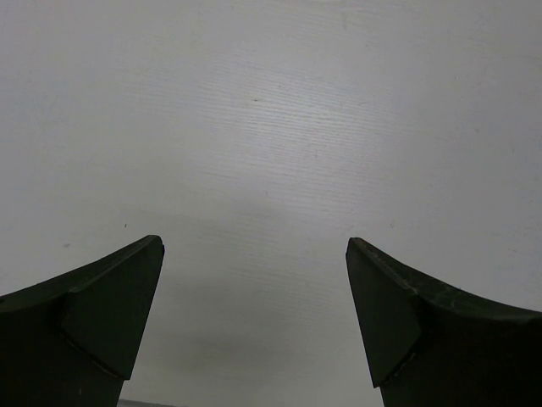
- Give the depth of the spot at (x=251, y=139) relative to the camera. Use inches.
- ~12 inches
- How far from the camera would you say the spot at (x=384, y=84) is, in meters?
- ~0.31 meters
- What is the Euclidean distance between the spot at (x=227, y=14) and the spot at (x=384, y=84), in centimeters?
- ~16 centimeters
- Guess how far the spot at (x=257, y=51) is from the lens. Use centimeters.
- ~30 centimeters
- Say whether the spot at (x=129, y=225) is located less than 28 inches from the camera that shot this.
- yes
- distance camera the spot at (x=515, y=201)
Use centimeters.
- ~32 centimeters
